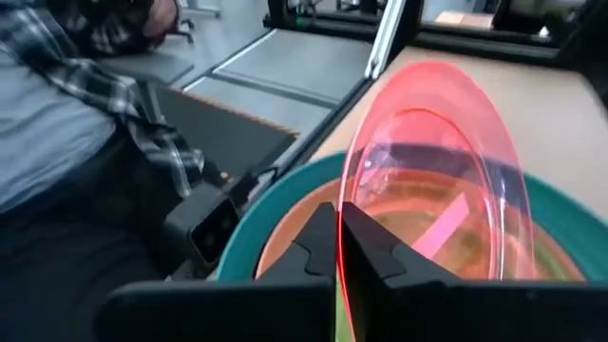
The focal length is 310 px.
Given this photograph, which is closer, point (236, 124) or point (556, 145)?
point (556, 145)

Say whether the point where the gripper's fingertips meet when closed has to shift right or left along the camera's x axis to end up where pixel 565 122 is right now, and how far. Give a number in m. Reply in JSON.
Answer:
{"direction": "right", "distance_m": 0.303}

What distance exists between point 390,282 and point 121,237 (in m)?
0.512

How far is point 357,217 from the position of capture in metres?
0.091

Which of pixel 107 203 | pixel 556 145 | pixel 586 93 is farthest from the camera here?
pixel 107 203

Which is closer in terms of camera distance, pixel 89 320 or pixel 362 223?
pixel 362 223

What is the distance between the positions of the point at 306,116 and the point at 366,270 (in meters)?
1.971

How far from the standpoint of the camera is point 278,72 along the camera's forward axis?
8.123 ft

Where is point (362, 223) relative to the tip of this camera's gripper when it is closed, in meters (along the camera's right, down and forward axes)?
(0.006, -0.004, -0.023)

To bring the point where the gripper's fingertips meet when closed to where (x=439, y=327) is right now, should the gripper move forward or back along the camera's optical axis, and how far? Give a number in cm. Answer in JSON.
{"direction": "back", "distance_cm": 7.0}

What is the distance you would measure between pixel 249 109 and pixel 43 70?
5.364ft

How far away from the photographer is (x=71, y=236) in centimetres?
43.5

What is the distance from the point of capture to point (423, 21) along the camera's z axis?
529mm

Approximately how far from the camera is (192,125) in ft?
5.968

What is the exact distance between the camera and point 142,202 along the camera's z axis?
1.715ft

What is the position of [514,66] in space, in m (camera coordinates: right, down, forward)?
(0.323, -0.162, 0.469)

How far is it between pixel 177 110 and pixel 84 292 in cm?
174.4

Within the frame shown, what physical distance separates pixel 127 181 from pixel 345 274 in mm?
533

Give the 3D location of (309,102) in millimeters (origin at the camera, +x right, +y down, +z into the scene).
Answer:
(32, -478, 2127)

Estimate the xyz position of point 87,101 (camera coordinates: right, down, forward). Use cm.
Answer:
(-35.9, -11.6, 50.5)

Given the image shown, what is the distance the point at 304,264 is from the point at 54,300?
45.5cm

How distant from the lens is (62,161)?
0.458 metres

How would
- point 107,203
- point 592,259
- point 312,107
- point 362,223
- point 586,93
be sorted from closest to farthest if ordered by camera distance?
1. point 362,223
2. point 592,259
3. point 586,93
4. point 107,203
5. point 312,107

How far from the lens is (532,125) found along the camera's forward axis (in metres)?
0.365

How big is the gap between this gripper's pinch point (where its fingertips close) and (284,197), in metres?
0.143

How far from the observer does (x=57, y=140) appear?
1.509ft

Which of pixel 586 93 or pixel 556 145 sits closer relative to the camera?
pixel 556 145
